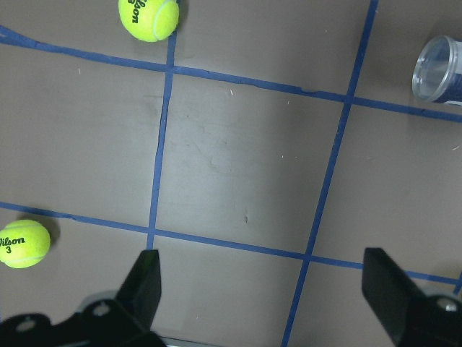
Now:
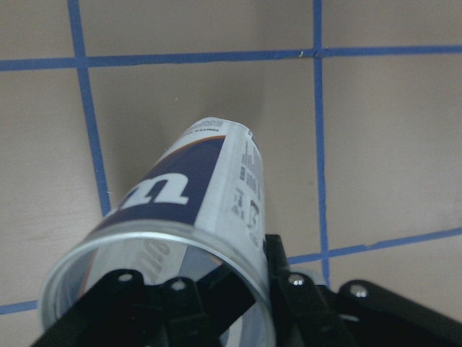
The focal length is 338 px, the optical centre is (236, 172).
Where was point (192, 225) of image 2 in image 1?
out of view
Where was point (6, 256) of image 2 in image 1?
[283, 40]
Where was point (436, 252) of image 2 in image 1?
out of view
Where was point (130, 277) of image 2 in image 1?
out of view
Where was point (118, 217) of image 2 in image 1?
moved
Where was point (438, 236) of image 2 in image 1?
out of view
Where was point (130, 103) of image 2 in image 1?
out of view
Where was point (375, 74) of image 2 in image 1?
out of view
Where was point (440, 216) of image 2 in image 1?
out of view
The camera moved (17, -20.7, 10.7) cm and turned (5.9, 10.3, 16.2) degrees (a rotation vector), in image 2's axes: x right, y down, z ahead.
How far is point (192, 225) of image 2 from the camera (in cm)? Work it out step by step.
In image 1: out of view, so can't triangulate
Depth ≈ 12.5 cm
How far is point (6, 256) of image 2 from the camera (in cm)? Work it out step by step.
In image 1: (283, 40)
Lens distortion: small
Without the rotation = (283, 40) rotated by (-5.9, -10.3, -16.2) degrees = (190, 79)
Parallax in x = 190 − 6 = 184 px
Pixels from centre = 190 − 236 = -46 px
Depth = (focal length × move right − pixels from centre × move ahead) / parallax = (338 × 17 − (-46) × 10.7) / 184 = (5746 − (-492.2)) / 184 = 6238.2 / 184 = 33.9 cm
